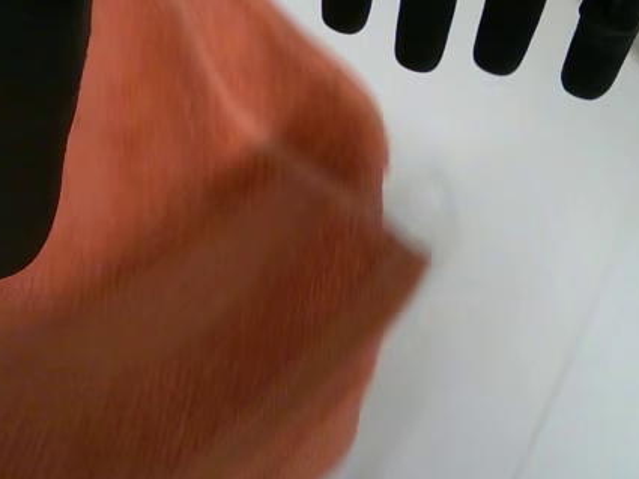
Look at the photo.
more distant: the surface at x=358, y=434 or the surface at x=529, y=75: The surface at x=529, y=75
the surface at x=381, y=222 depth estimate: 11.0 inches
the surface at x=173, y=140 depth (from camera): 9.8 inches
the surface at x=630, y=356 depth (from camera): 12.9 inches
